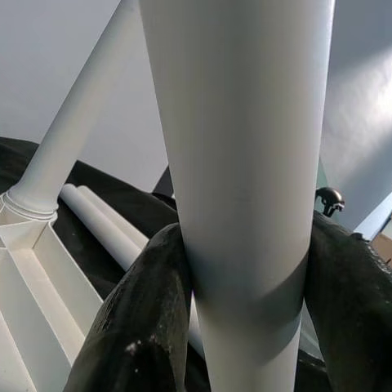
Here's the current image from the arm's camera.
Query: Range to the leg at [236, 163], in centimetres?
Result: 6.6
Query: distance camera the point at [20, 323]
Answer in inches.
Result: 10.2
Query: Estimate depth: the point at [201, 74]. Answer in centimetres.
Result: 6.2
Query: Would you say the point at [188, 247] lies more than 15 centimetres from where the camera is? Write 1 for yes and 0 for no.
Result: 0
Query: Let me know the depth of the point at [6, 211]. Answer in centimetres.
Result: 33.9
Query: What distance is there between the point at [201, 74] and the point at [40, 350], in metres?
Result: 0.253
